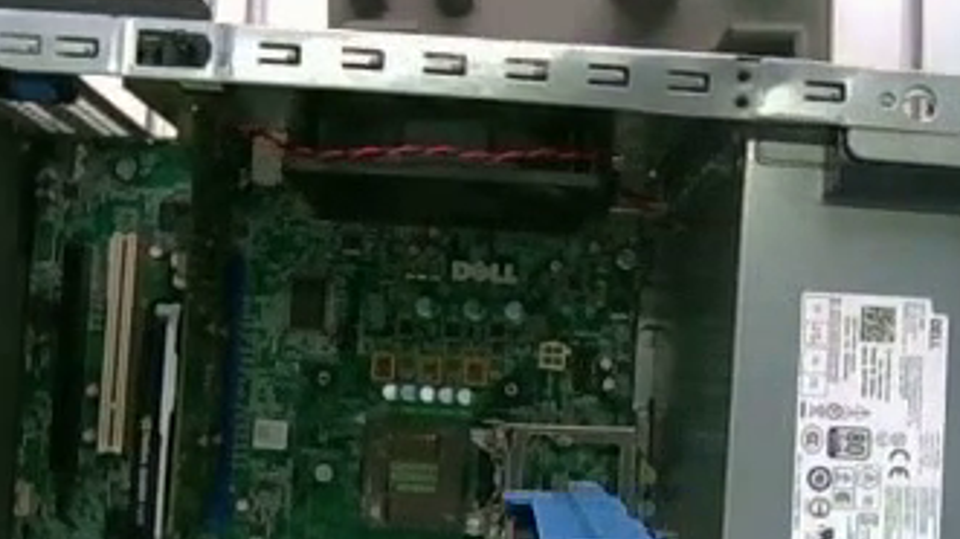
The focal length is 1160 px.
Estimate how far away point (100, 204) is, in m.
0.459
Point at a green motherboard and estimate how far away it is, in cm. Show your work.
Pixel: (285, 412)
Edge pixels: (21, 441), (648, 485)
Span in the image = sqrt((648 - 21)**2 + (485 - 441)**2) = 629 px
Real span ~ 24.8 cm
Distance = focal length * real span / span in the image = 1160 * 24.8 / 629 = 45.7 cm
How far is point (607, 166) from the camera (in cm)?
34.2
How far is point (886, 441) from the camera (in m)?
0.325
